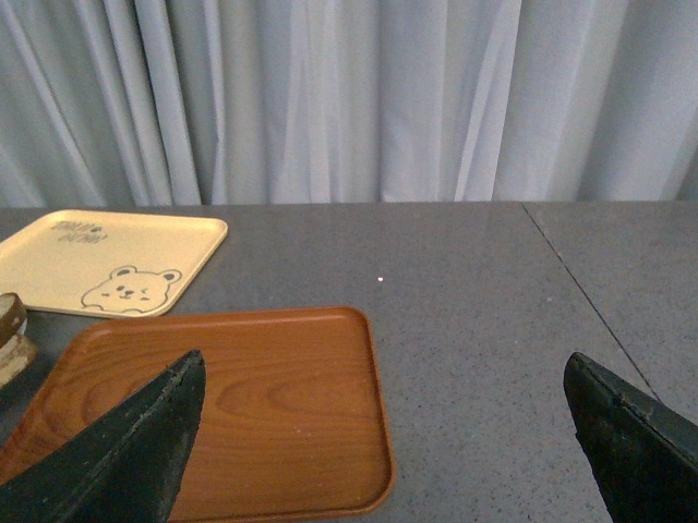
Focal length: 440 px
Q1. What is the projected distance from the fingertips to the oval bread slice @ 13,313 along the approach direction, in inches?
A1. Approximately 8.7 inches.

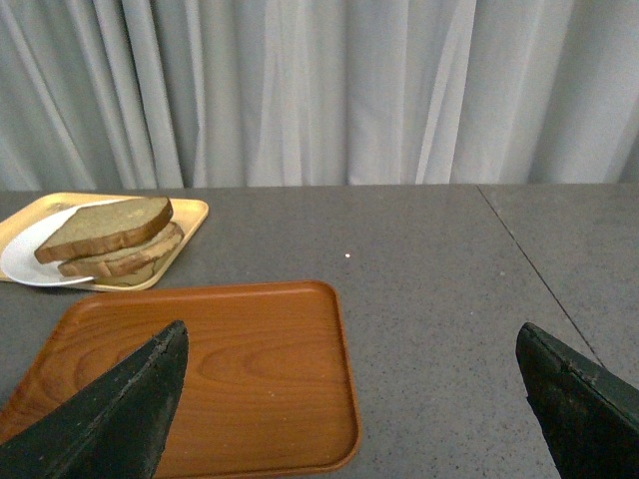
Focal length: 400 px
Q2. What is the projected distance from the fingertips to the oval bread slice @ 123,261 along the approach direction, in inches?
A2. Approximately 12.3 inches.

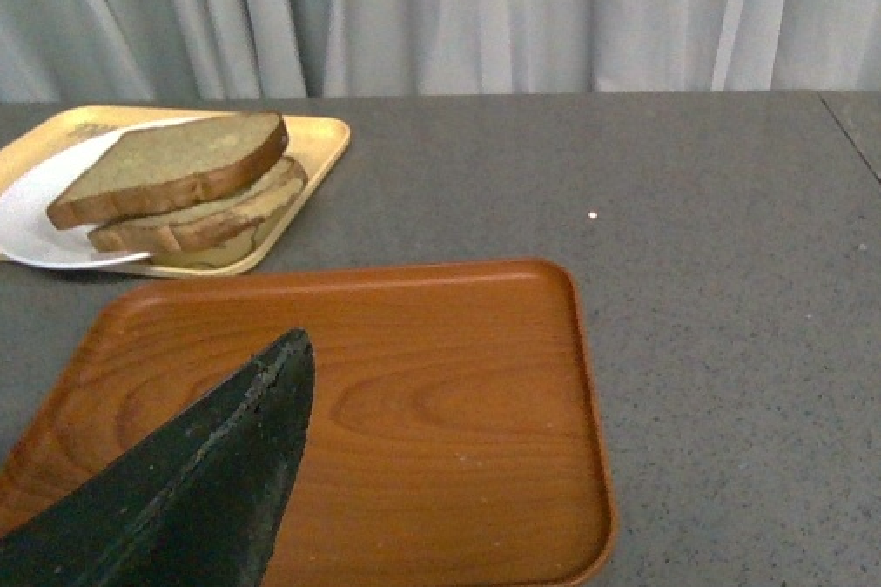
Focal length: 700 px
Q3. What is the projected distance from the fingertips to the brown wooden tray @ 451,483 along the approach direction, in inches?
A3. Approximately 5.9 inches.

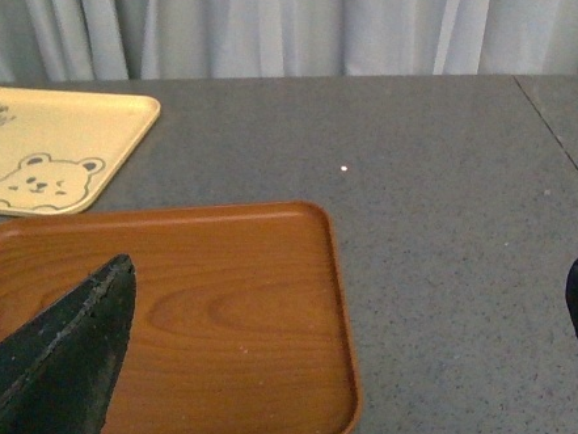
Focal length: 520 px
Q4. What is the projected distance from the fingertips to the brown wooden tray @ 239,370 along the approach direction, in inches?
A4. Approximately 5.9 inches.

